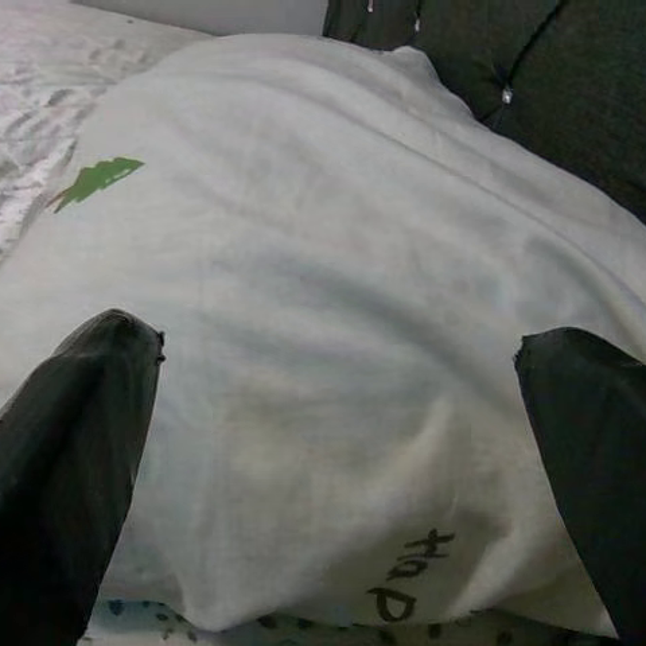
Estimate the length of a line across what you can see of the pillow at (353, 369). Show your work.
Real span ≈ 25.6 cm
Endpoints: (193, 622), (501, 138)
Apparent span = √((501 − 193)² + (622 − 138)²) = 574 px
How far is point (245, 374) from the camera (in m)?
0.187
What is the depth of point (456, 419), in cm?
18.3
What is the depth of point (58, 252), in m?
0.228
